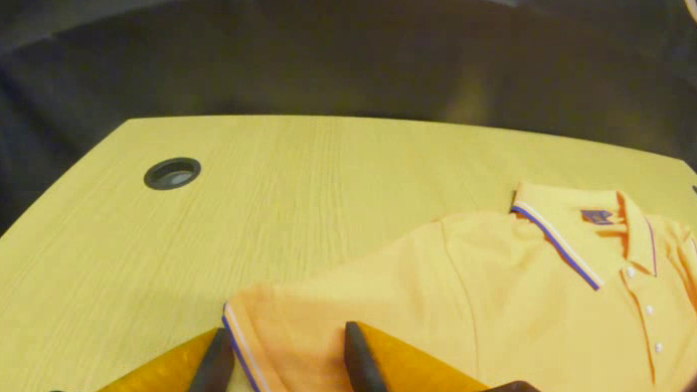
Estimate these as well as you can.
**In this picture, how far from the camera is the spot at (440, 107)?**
0.388 m.

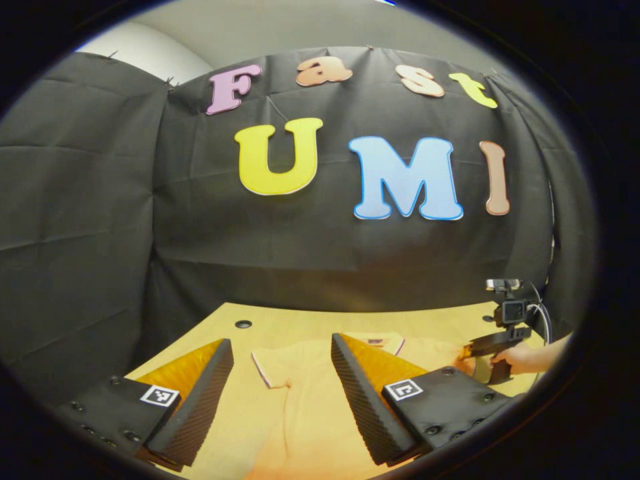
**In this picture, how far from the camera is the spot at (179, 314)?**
0.874 m.

